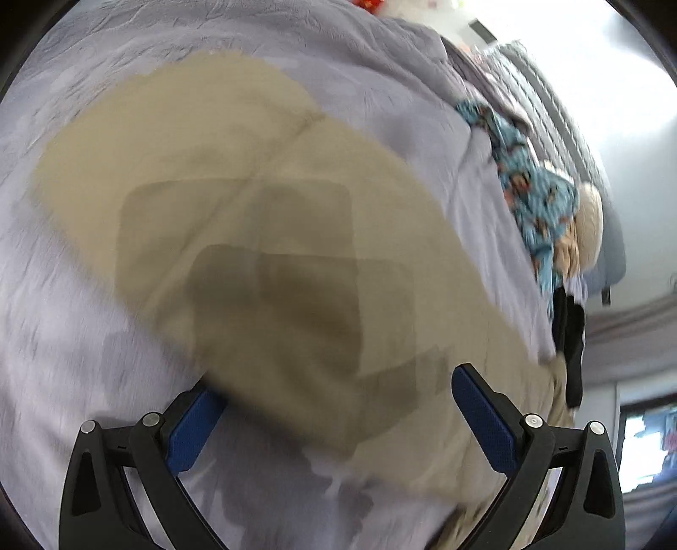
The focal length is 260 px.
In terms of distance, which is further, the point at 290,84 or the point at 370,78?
the point at 370,78

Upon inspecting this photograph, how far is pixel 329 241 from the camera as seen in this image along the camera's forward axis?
0.110m

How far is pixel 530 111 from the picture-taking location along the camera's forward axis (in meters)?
0.816

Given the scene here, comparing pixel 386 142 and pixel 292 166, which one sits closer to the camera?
pixel 292 166

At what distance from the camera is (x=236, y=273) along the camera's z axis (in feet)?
0.304

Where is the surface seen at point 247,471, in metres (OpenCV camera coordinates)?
(-0.037, 0.072, 0.081)

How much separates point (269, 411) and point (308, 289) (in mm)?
50

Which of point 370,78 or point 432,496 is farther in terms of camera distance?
point 370,78

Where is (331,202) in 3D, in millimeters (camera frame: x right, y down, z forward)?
(-4, -39, 113)

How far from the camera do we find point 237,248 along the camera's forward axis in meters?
0.094

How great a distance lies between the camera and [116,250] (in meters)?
0.067

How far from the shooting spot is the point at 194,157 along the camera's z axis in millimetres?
89

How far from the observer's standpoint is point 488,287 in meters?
0.244

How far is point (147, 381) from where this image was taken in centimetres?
6.7

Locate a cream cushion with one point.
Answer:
(590, 220)

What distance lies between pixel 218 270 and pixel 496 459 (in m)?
0.119

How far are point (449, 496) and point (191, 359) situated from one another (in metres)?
0.191

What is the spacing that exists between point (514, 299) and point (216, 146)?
1.171ft
